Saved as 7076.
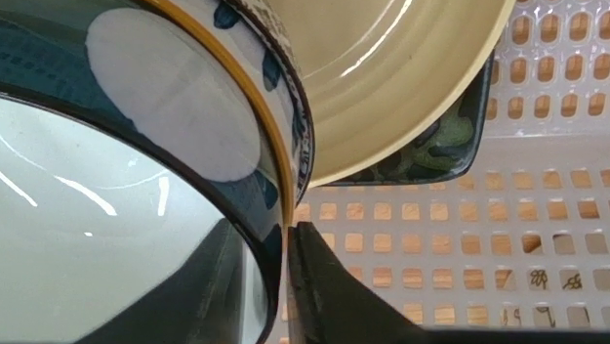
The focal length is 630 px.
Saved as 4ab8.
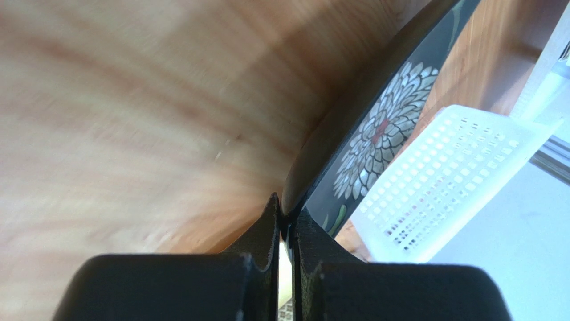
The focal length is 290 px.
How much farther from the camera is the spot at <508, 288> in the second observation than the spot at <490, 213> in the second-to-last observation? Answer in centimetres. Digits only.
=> 54.8
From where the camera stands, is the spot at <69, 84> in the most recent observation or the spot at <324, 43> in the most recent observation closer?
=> spot at <69, 84> in the most recent observation
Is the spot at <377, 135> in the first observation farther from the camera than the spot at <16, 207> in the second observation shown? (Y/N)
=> Y
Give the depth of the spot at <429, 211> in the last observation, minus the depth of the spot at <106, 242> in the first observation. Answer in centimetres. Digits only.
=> 13.8
